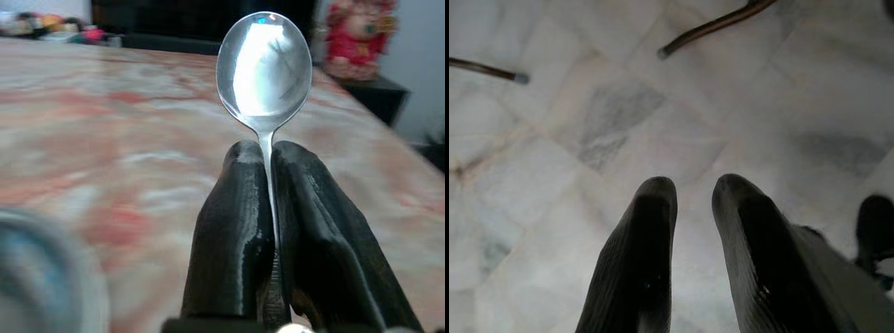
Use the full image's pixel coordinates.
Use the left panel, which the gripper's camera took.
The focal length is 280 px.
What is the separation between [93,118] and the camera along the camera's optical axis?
1.169 feet

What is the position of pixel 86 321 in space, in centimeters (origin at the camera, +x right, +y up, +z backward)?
(-5.3, -6.4, -11.0)

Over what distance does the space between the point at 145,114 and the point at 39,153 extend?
0.139 meters

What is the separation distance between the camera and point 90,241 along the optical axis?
0.628 ft

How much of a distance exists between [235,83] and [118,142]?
222 mm

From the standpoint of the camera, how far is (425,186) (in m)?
0.293

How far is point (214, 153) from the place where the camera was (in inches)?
12.01

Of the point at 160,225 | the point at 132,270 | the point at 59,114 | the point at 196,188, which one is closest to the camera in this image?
the point at 132,270

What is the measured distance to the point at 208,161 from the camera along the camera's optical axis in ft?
0.953

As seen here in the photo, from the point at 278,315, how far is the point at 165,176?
206mm

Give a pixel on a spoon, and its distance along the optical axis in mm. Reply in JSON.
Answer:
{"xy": [263, 64], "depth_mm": 120}

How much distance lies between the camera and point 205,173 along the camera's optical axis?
0.271 meters

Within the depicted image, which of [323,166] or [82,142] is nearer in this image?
[323,166]

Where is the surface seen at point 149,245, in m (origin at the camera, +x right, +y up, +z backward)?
(-0.049, -0.059, -0.194)

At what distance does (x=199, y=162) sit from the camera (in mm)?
288

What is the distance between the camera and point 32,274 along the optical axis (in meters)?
0.125

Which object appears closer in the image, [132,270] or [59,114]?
[132,270]
